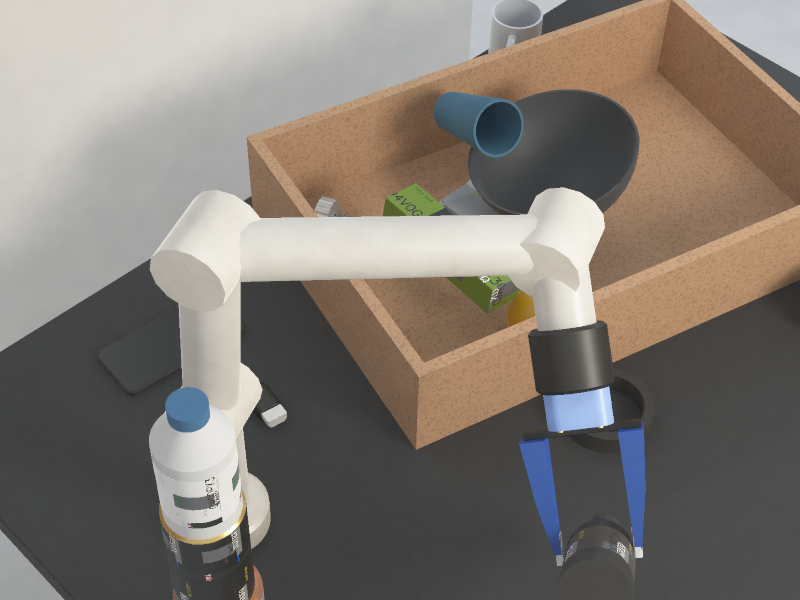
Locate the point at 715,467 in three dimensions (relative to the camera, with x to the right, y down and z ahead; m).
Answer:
(0.327, 0.173, 1.488)

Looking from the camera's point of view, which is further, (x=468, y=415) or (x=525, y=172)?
(x=525, y=172)

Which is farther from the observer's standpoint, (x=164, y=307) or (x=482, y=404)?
(x=164, y=307)

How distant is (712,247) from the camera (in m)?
1.534

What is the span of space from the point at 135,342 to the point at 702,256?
0.621m

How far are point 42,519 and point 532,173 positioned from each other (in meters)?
0.697

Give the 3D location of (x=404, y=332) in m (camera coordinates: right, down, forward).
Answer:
(0.005, 0.036, 1.601)

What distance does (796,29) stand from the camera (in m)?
2.965

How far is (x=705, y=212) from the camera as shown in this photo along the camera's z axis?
68.37 inches

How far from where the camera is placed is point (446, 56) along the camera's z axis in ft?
7.858

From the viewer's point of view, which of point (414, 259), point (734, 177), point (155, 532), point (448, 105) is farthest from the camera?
point (734, 177)

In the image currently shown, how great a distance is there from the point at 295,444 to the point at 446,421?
15.9 cm

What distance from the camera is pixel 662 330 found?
158.7 cm

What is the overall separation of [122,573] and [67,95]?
69.7 centimetres

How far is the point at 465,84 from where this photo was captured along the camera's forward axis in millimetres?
1745

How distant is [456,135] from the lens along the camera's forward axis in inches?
65.22

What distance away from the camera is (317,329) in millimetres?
1606
